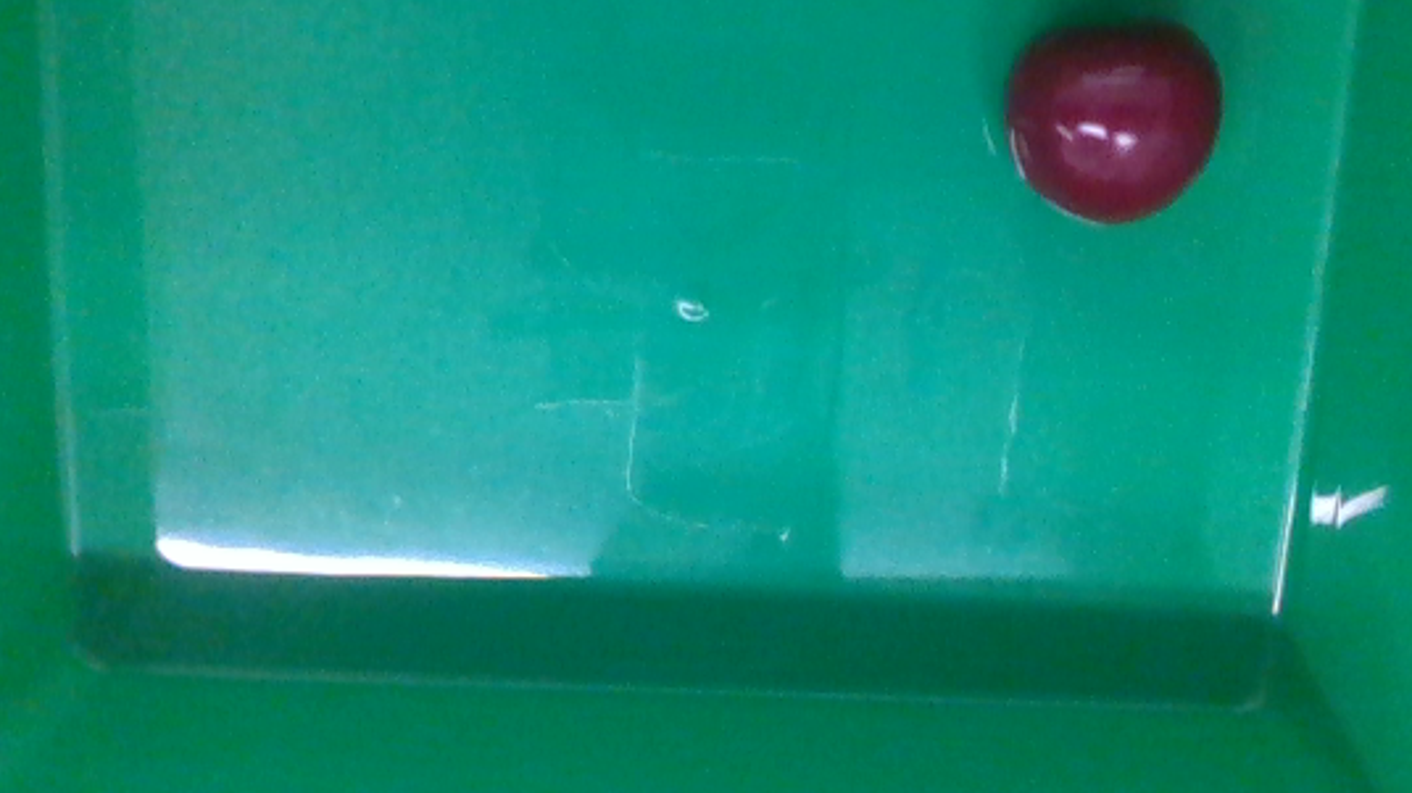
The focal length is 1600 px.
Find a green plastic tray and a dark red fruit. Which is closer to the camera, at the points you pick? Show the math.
Green plastic tray: at (528, 422), depth: about 43.9 cm
Dark red fruit: at (1113, 109), depth: about 38.4 cm
Compare the depths: 38.4 < 43.9
Closer: dark red fruit
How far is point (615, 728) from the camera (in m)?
0.43
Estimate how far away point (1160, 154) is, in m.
0.39
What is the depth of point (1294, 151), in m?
0.43
